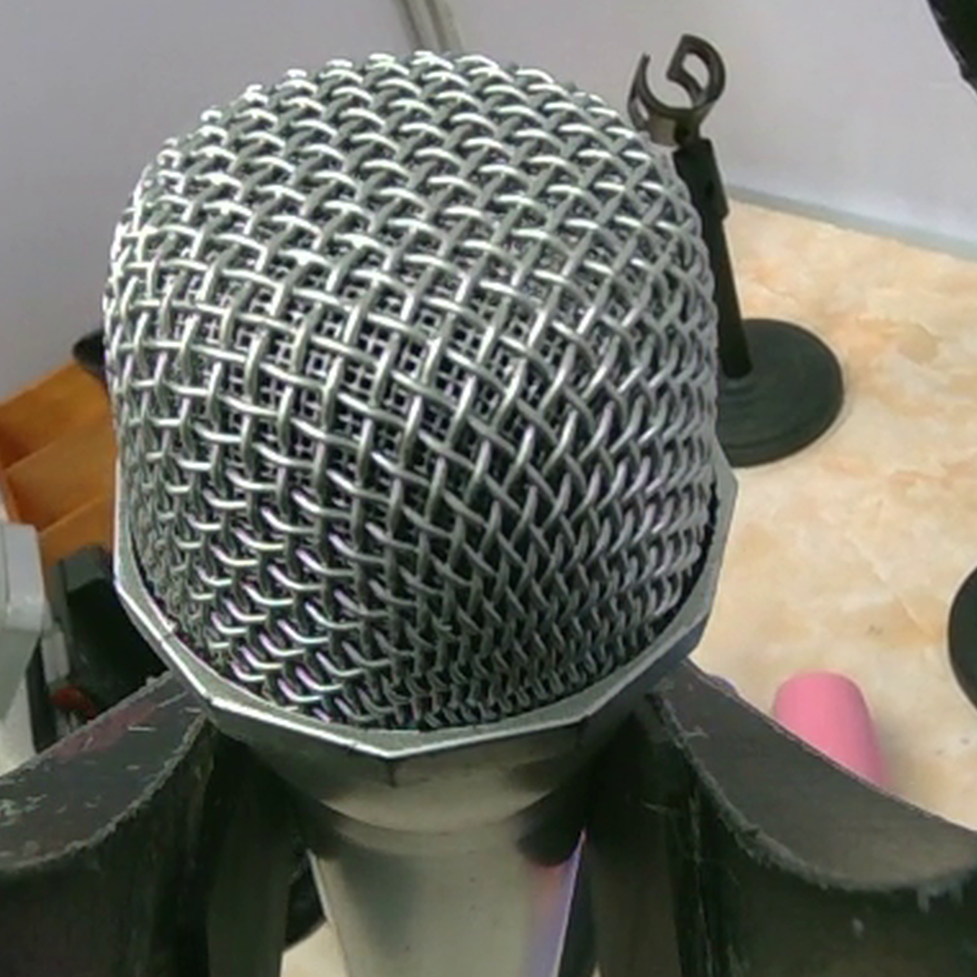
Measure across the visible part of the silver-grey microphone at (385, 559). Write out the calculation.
Actual size ≈ 5.0 cm
Endpoints: (120, 572), (721, 544)
Apparent size = √((721 − 120)² + (572 − 544)²) = 602 px
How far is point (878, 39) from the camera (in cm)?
67.4
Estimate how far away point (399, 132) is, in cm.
8.4
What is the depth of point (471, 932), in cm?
11.9
